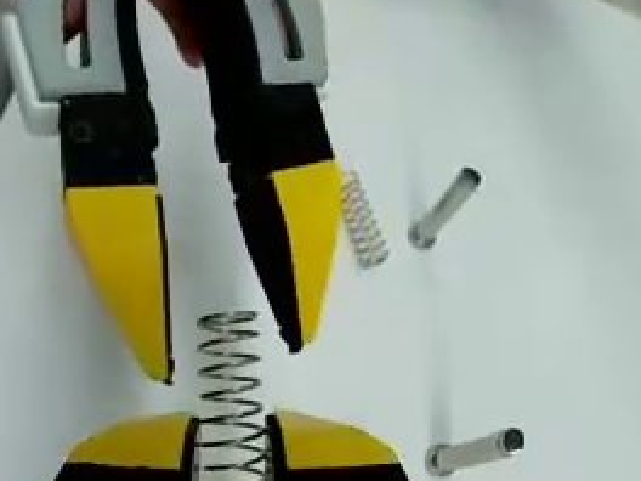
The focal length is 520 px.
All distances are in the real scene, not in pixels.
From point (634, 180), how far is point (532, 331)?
0.687ft

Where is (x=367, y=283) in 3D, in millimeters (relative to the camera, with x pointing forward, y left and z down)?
(262, -24, 22)

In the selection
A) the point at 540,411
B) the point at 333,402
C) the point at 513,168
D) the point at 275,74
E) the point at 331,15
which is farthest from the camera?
the point at 331,15

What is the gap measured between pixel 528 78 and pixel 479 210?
0.565 feet

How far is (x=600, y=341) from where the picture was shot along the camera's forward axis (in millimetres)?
288

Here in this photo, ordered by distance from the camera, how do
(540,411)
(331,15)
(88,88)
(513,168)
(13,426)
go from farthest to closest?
(331,15), (513,168), (540,411), (13,426), (88,88)

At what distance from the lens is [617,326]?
0.976 ft

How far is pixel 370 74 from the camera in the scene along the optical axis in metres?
0.347

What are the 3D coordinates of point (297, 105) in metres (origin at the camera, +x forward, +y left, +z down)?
(0.134, 0.006, -0.036)

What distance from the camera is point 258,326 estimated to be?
23.3 cm

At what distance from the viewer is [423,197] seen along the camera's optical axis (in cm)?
30.1

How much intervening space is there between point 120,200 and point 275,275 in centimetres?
4.5

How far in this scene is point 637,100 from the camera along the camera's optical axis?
1.511ft

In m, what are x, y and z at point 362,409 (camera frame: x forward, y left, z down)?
(0.228, -0.022, 0.077)

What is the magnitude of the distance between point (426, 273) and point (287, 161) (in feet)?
0.532

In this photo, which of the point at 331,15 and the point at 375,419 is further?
the point at 331,15

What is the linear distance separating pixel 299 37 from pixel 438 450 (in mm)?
188

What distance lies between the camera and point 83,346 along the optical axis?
204 mm

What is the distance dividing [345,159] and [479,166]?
0.097 metres

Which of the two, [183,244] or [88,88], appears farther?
[183,244]

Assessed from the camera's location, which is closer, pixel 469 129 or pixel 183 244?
pixel 183 244

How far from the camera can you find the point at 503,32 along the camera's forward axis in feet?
1.432

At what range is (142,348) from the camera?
0.113 metres
